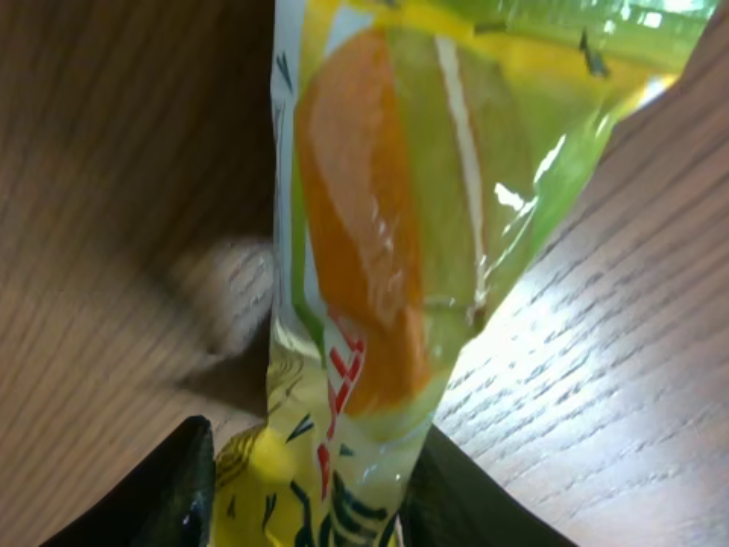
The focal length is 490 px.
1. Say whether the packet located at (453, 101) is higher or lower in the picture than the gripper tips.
higher
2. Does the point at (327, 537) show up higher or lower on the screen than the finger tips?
lower
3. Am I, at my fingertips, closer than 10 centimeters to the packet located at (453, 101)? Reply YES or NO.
YES
